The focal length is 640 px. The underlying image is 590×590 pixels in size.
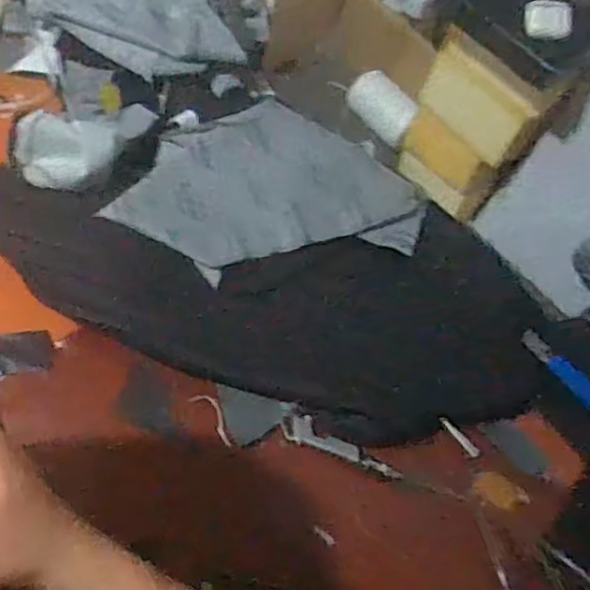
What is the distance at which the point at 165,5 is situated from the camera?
3.283 feet

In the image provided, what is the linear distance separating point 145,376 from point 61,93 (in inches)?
20.61

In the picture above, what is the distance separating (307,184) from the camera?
96.6cm

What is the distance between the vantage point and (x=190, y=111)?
1016mm

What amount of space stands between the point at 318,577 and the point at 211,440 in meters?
0.21

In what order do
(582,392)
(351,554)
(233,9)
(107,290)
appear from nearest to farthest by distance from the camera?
(351,554), (107,290), (582,392), (233,9)

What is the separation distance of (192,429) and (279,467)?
124 millimetres

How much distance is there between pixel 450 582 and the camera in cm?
75.9

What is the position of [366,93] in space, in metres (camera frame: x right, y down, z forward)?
(0.105, -0.324, 1.109)

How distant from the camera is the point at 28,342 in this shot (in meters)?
0.84

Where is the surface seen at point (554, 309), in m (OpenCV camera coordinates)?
(0.379, 0.025, 1.073)

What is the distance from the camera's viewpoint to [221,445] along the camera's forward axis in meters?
0.84

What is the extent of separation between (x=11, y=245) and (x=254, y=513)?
50.7 centimetres

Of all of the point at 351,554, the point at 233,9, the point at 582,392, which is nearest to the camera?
the point at 351,554

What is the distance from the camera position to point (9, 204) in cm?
88.3

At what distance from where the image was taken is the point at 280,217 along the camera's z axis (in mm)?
956

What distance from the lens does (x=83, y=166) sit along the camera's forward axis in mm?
899

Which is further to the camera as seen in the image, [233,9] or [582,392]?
[233,9]

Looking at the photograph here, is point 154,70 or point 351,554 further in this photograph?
point 154,70

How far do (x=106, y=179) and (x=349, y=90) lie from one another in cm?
45.9

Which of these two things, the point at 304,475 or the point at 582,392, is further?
the point at 582,392

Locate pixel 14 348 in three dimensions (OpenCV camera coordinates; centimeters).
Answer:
(-38.5, 7.2, 82.8)

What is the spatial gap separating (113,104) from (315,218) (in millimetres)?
385
